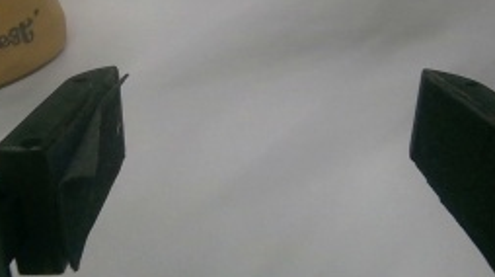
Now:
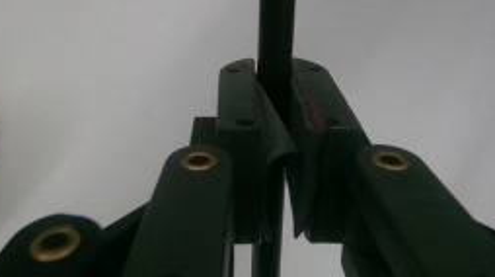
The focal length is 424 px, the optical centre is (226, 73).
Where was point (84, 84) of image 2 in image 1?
[153, 23]
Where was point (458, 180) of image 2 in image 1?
hidden
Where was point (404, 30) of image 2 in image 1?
[449, 51]
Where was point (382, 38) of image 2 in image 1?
[429, 52]
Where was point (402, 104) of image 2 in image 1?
hidden
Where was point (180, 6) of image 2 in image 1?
out of view
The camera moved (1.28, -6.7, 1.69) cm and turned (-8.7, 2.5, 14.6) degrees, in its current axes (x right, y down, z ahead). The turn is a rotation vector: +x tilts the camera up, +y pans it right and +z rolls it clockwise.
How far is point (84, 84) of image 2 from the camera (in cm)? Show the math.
Match in image 1: (153, 23)
Lens distortion: small
Corrected for the turn = (153, 23) rotated by (8.7, -2.5, -14.6) degrees = (113, -21)
Shift in y = -21 - 84 = -105 px
Pixels from centre = -21 - 73 = -94 px
Depth = (focal length * move down - pixels from centre * move ahead) / shift = (424 * (-6.7) - (-94) * 1.69) / (-105) = (-2840.8 - (-158.86)) / (-105) = -2681.94 / (-105) = 25.5 cm
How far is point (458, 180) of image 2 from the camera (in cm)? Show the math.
Match in image 1: hidden, so can't triangulate
Estimated depth: about 20.8 cm
